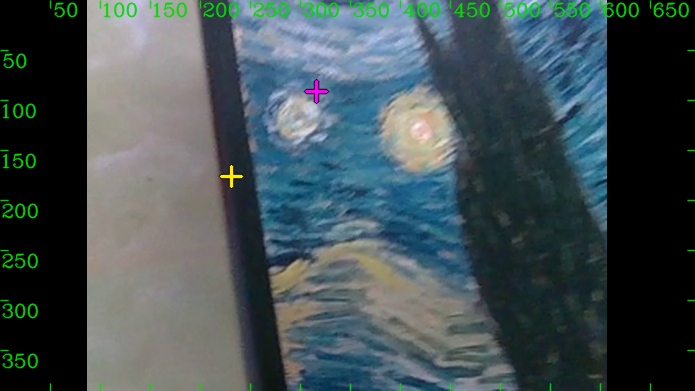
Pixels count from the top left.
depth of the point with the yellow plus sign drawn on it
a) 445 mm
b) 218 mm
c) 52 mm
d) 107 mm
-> d) 107 mm
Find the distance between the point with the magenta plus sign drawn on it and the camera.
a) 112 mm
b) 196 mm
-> a) 112 mm
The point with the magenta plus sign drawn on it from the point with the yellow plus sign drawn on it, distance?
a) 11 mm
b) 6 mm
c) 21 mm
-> c) 21 mm
